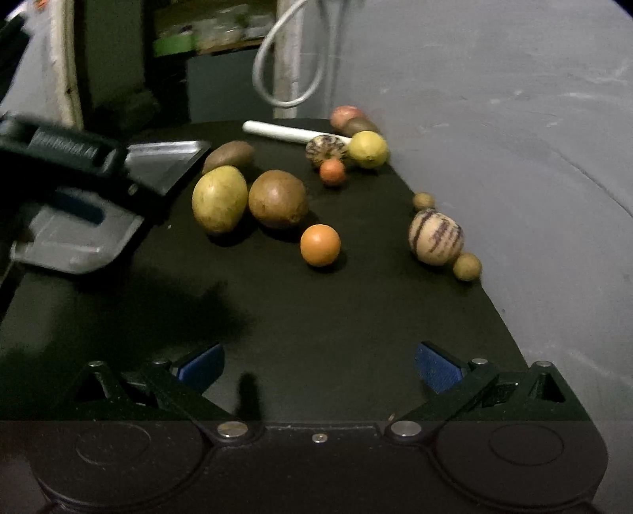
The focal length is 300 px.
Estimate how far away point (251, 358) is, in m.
0.183
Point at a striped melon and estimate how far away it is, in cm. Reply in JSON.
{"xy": [436, 240], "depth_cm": 23.1}
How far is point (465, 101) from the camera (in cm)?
23.6
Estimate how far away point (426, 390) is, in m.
0.174
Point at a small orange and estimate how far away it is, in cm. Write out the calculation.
Location: (319, 240)
Edges: (320, 224), (320, 266)
Apparent span = 266 - 224 = 42 px
Real span ≈ 3.4 cm
Depth = focal length * real span / apparent span = 300 * 3.4 / 42 = 24.3 cm
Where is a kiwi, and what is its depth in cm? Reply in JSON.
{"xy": [238, 154], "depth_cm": 31.7}
